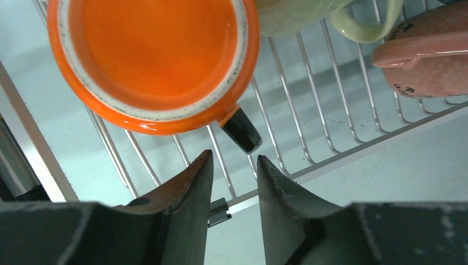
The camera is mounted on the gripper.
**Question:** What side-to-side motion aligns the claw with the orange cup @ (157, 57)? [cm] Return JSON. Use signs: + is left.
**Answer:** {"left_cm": 2.9}

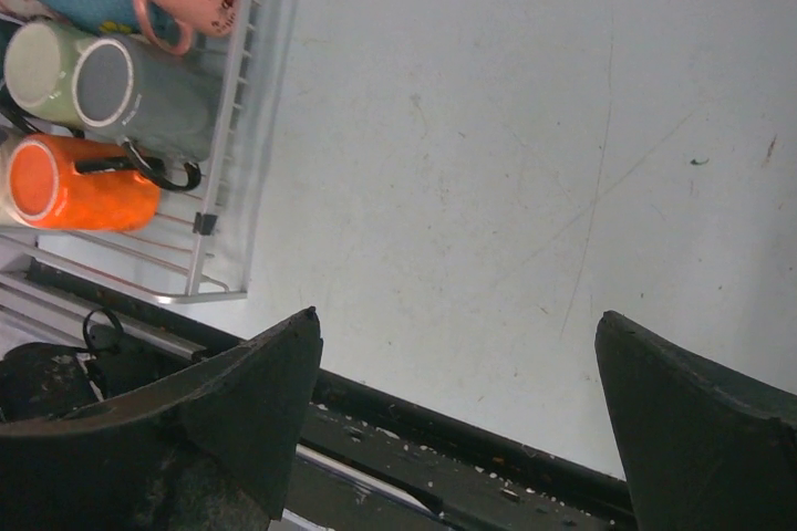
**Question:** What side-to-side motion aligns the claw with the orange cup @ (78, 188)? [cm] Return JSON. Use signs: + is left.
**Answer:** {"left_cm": 33.0}

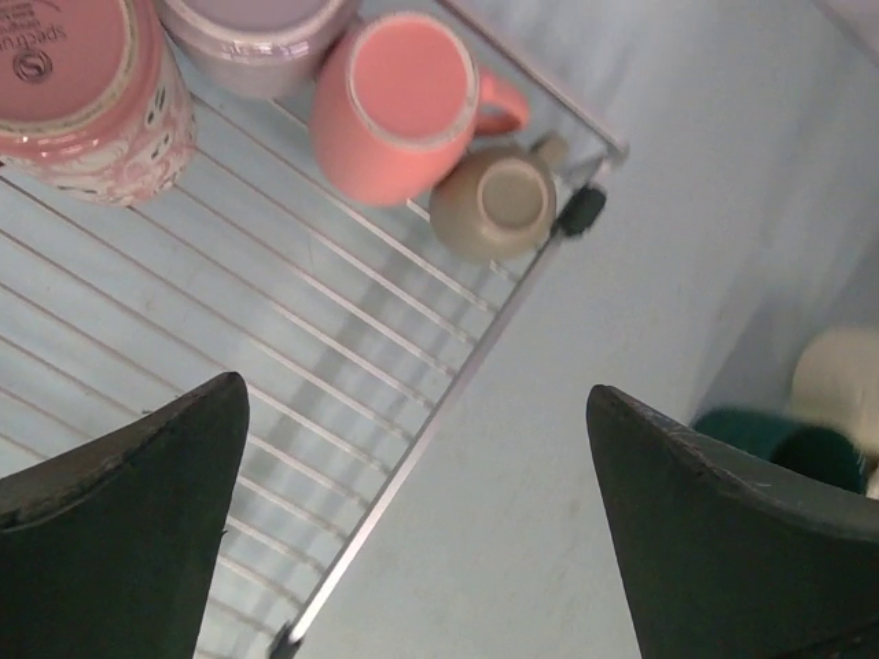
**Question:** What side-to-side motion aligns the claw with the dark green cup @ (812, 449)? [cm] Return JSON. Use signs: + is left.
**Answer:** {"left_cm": -27.9}

